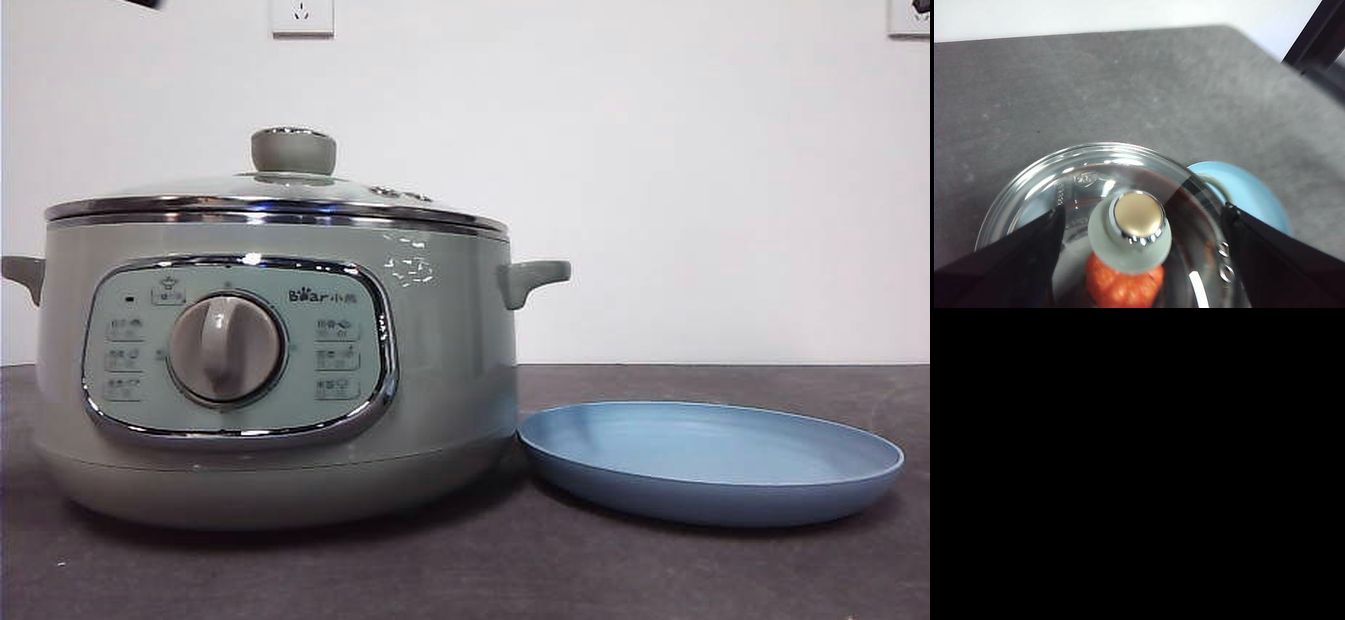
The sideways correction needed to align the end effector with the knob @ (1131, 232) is 0.9 centimetres to the left.
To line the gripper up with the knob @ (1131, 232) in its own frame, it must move 5.9 centimetres down.
